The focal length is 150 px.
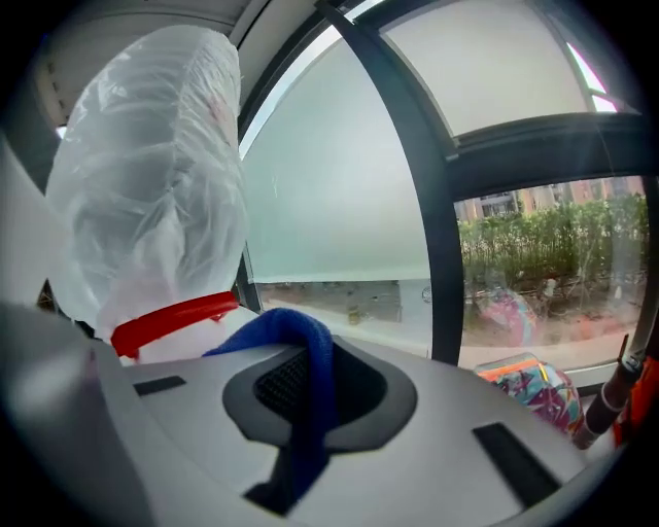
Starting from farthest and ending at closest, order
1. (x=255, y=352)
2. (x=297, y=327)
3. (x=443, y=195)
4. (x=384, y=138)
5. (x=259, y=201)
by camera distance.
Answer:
(x=259, y=201), (x=384, y=138), (x=443, y=195), (x=297, y=327), (x=255, y=352)

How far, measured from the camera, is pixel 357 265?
0.618 meters

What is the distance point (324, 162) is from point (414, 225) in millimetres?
475

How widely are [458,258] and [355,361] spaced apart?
1.146ft

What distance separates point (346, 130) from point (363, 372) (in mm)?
735

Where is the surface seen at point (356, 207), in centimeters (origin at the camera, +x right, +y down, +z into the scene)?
(10.8, -20.4, 56.8)

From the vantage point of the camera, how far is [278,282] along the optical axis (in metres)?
1.109

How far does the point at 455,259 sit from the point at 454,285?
2.34 inches

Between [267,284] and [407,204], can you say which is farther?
[267,284]

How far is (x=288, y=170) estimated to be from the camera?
0.808 metres

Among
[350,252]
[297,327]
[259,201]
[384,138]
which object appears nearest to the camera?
[297,327]

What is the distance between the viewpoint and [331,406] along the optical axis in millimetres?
83

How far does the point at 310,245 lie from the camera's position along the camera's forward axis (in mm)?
792

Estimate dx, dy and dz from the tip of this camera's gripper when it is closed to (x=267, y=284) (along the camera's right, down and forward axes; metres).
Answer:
(-0.514, 0.147, 1.161)

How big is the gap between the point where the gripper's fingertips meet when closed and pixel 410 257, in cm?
45.3

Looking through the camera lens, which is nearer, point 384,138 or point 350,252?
point 384,138

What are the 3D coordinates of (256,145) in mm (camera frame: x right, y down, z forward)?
(-582, -944, 1033)

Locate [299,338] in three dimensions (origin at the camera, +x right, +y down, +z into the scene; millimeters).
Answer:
(-19, 50, 95)

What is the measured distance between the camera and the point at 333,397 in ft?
0.280

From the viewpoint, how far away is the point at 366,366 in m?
0.067

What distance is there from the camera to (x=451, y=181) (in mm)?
280

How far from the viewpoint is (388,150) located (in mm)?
430

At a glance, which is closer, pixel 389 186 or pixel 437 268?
pixel 437 268

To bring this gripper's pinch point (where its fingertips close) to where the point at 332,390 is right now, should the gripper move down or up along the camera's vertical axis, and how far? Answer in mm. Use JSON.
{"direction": "down", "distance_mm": 34}

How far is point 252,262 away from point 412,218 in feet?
4.319

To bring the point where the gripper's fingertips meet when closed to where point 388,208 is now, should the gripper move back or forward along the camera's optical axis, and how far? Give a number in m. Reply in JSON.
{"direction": "forward", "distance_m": 0.376}

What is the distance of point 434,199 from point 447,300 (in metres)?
0.235
